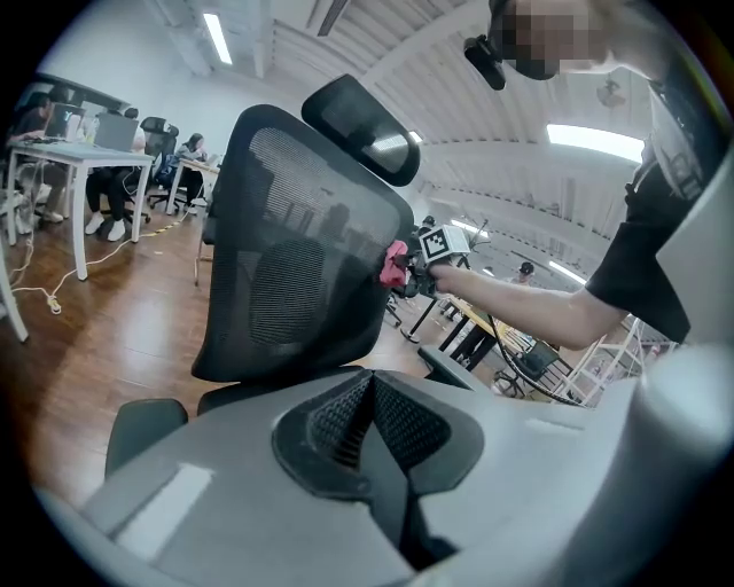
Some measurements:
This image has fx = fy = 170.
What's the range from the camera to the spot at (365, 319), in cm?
Approximately 46.9 centimeters.
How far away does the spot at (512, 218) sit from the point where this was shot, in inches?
Roughly 103.3 inches.
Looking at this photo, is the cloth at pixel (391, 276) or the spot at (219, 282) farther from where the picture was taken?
The cloth at pixel (391, 276) is the farther one.
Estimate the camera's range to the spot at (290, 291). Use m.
Somewhere near 0.308 meters.
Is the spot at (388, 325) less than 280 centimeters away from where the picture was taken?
yes
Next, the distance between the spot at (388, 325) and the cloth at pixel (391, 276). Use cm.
It's about 167.2 centimeters.
